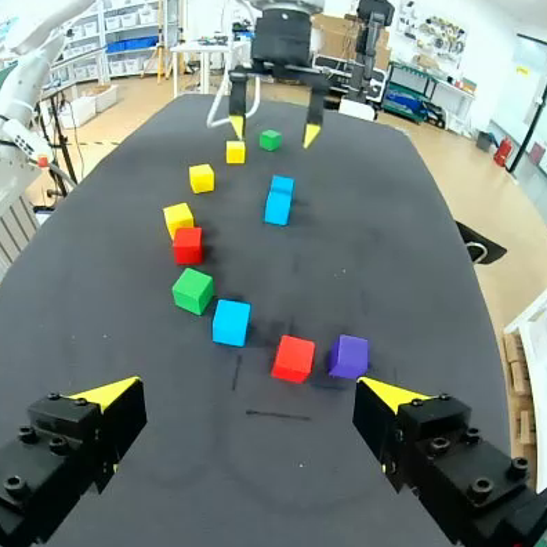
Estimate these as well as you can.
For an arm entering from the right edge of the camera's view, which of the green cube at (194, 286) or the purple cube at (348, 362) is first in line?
the purple cube
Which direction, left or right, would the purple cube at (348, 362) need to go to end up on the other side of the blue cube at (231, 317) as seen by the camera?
left
